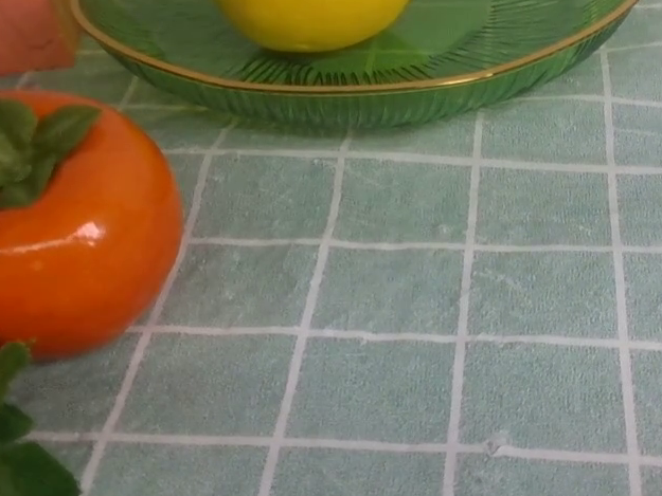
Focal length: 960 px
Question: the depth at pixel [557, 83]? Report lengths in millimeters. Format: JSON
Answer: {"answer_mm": 379}

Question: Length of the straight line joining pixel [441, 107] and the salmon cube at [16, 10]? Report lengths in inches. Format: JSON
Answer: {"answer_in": 7.1}

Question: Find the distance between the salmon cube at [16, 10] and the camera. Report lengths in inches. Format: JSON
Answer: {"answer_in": 15.9}

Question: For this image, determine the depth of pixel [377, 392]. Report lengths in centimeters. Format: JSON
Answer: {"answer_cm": 27.9}

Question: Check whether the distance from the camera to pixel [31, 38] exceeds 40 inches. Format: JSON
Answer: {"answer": false}

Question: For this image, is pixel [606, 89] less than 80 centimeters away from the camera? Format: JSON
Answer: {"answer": true}

